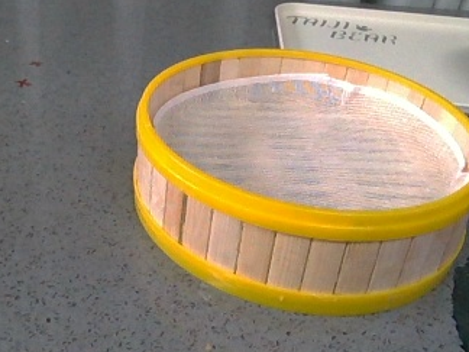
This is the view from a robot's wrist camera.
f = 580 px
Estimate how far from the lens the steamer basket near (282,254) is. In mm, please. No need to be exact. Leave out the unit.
293

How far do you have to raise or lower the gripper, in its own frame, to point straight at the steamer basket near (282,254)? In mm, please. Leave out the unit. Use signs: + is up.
-116

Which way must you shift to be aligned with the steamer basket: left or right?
right

